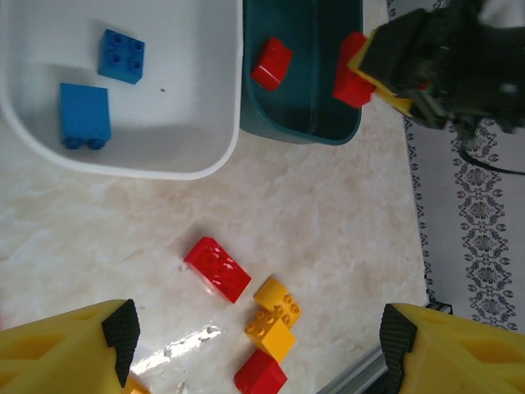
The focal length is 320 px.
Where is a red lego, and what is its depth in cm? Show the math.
Location: (208, 258)
Edge pixels: (195, 246), (242, 292)
Size in the image = √((242 − 195)² + (292 − 246)²) = 66 px
Real size ≈ 6.6 cm
Distance from the camera = focal length × real size ÷ size in the image = 320 × 6.6 ÷ 66 = 32.0 cm
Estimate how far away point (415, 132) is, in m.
0.624
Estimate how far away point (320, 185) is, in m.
0.427
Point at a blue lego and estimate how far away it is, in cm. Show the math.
Location: (120, 57)
Edge pixels: (116, 78), (127, 36)
Size in the image = √((127 − 116)² + (78 − 36)²) = 43 px
Real size ≈ 3.5 cm
Distance from the camera = focal length × real size ÷ size in the image = 320 × 3.5 ÷ 43 = 26.0 cm
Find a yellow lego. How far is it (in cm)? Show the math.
Location: (267, 332)
Edge pixels: (252, 321), (289, 348)
Size in the image = √((289 − 252)² + (348 − 321)²) = 46 px
Real size ≈ 4.9 cm
Distance from the camera = focal length × real size ÷ size in the image = 320 × 4.9 ÷ 46 = 34.1 cm
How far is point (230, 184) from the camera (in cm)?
34.5
